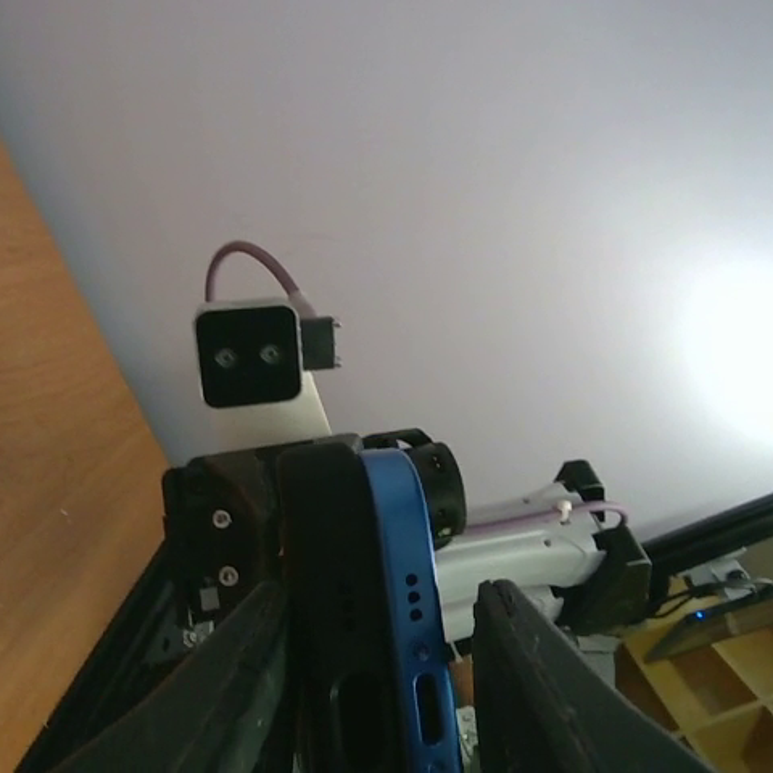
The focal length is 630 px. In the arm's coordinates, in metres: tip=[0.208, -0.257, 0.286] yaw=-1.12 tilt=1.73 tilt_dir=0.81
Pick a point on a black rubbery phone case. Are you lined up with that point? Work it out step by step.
Black rubbery phone case: at (342, 636)
Going straight down, the gripper lands: left of the picture
Gap right in the picture ~ -0.005 m (measured parallel to the ground, though from here the point appears right of the landing spot)
Gap up in the picture ~ -0.013 m
Picture right, in the arm's axes = (cos(yaw), sin(yaw)) = (cos(-1.12), sin(-1.12)) = (0.436, -0.900)
Picture up, in the arm's axes = (-sin(yaw), cos(yaw)) = (0.900, 0.436)
Move = gap right * picture right + gap up * picture up = -0.005 * (0.436, -0.900) + (-0.013) * (0.900, 0.436) = (-0.014, -0.001) m
New position = tip + move = (0.208, -0.257) + (-0.014, -0.001) = (0.194, -0.258) m
Distance to move = sqrt((-0.014)**2 + (-0.001)**2) = 0.014 m
Lined up (within 0.02 m)? 0.014 < 0.02, so yes
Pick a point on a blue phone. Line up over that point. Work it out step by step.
Blue phone: at (403, 516)
Going straight down, the gripper lands: left of the picture
Gap right in the picture ~ -0.015 m (measured parallel to the ground, though from here the point appears right of the landing spot)
Gap up in the picture ~ -0.005 m
Picture right, in the arm's axes = (cos(yaw), sin(yaw)) = (cos(-1.12), sin(-1.12)) = (0.436, -0.900)
Picture up, in the arm's axes = (-sin(yaw), cos(yaw)) = (0.900, 0.436)
Move = gap right * picture right + gap up * picture up = -0.015 * (0.436, -0.900) + (-0.005) * (0.900, 0.436) = (-0.011, 0.011) m
New position = tip + move = (0.208, -0.257) + (-0.011, 0.011) = (0.197, -0.246) m
Distance to move = sqrt((-0.011)**2 + 0.011**2) = 0.016 m
Already lined up (within 0.02 m)? 0.016 < 0.02, so yes
